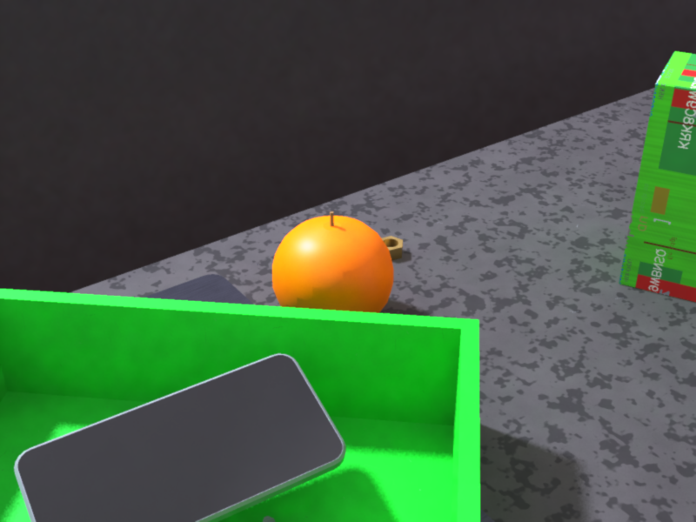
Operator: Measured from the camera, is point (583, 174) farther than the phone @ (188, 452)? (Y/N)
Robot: Y
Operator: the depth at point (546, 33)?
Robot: 127.7 cm
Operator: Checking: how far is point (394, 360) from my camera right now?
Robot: 52.0 cm
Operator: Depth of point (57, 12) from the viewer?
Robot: 85.0 cm
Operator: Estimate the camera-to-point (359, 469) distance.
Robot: 51.1 cm
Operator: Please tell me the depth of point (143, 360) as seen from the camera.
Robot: 54.3 cm
